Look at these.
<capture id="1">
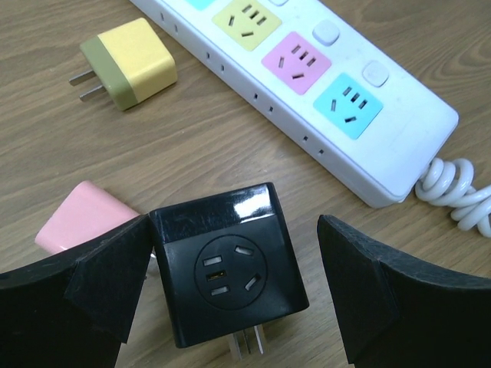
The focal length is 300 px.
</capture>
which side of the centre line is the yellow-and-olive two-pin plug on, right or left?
Left
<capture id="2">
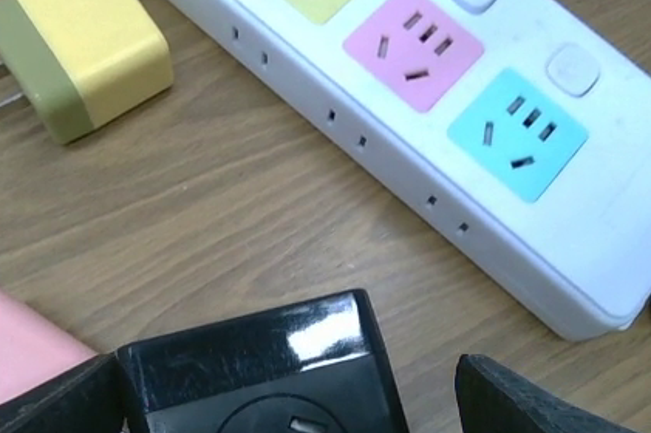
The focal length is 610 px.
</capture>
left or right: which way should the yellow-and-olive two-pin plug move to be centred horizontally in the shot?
Right
